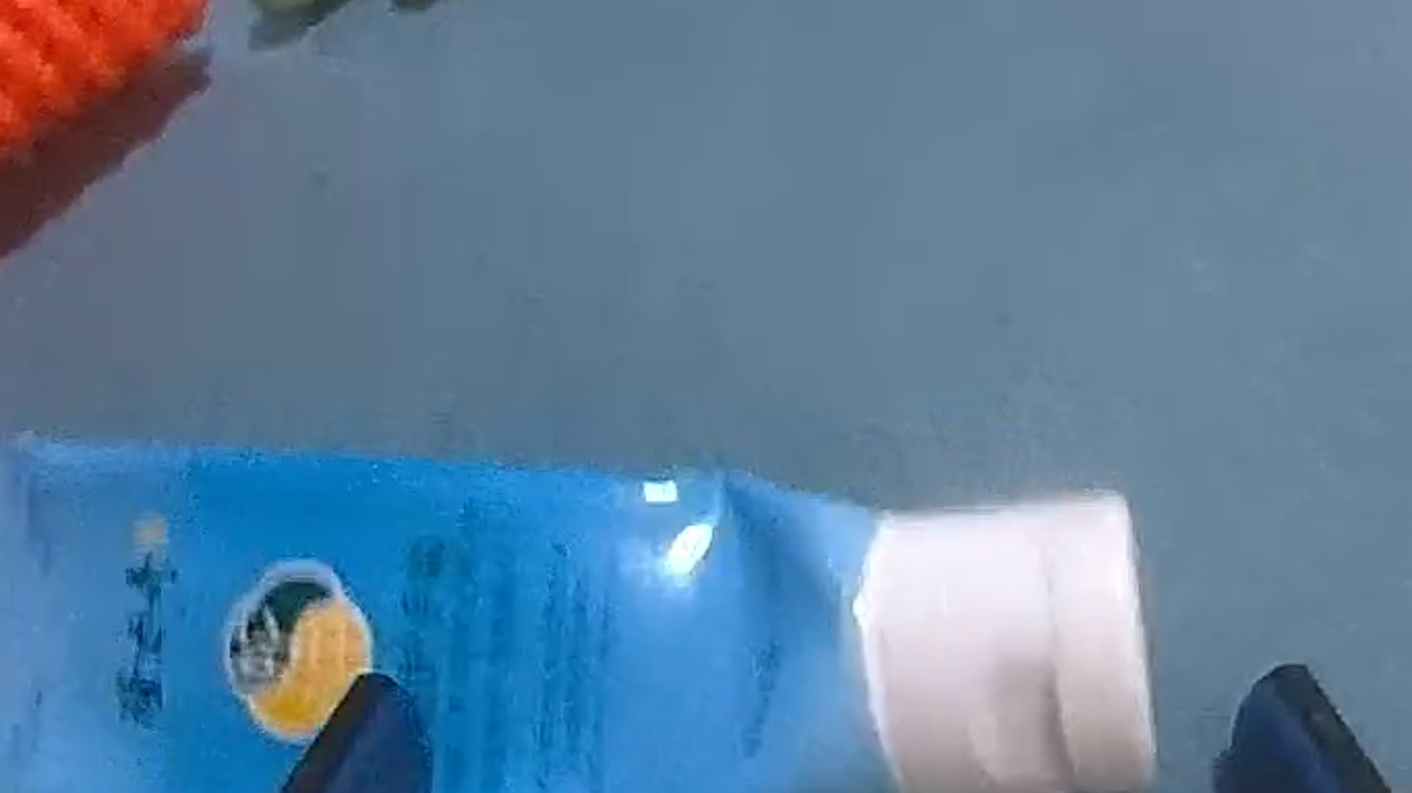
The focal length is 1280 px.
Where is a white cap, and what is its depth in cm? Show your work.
Location: (1015, 655)
Endpoints: (865, 674), (1143, 643)
Apparent size = √((1143 - 865)² + (674 - 643)²) = 280 px
True size ≈ 2.4 cm
Distance from the camera = focal length × true size / apparent size = 1280 × 2.4 / 280 = 11.0 cm
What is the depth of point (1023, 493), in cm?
13.8
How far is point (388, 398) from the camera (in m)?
0.152
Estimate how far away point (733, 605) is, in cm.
11.5
